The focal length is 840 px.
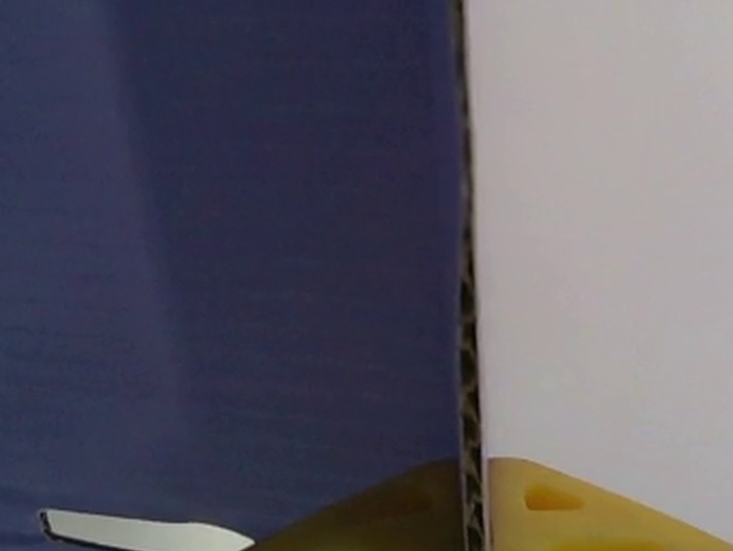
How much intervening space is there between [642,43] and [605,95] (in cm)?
3.1

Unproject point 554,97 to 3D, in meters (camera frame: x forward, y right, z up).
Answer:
(0.394, 0.091, 0.087)

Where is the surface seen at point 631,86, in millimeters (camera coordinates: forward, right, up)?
(373, 124, 88)

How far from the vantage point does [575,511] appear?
0.08 metres

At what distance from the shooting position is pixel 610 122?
0.39 metres

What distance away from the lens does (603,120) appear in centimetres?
38.8

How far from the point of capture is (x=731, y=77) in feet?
1.15

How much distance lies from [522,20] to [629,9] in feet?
0.17

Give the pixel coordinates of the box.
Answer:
(99, 103)

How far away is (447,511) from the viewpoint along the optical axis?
3.22 inches

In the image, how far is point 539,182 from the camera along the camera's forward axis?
1.382 feet

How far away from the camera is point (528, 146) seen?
414 millimetres

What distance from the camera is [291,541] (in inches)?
3.02
